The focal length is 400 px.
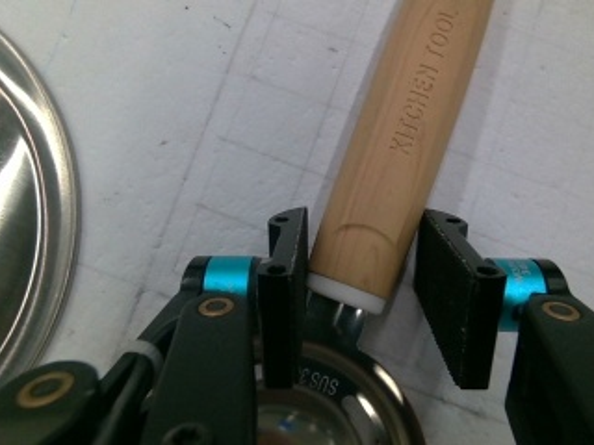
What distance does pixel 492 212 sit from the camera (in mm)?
107

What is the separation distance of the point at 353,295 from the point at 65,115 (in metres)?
0.10

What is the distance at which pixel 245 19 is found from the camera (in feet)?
0.38

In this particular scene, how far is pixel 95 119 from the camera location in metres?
0.12

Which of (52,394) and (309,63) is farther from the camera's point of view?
(309,63)

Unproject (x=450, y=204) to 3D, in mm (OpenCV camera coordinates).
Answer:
(42, -5, 108)

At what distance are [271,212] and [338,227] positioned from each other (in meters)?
0.03

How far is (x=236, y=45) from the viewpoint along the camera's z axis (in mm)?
116

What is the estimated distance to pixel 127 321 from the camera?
0.11 metres

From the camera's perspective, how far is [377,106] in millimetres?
95

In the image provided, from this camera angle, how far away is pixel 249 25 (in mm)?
116

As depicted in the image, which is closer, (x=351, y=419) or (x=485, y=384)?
(x=485, y=384)

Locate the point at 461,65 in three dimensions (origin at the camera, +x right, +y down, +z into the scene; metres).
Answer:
(0.040, -0.038, 0.095)

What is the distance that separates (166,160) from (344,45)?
6.0cm

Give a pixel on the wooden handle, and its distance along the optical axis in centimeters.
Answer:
(400, 139), 9.2 centimeters

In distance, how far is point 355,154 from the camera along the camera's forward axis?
3.73 inches

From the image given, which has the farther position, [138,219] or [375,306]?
[138,219]

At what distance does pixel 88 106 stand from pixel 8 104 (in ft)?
0.07
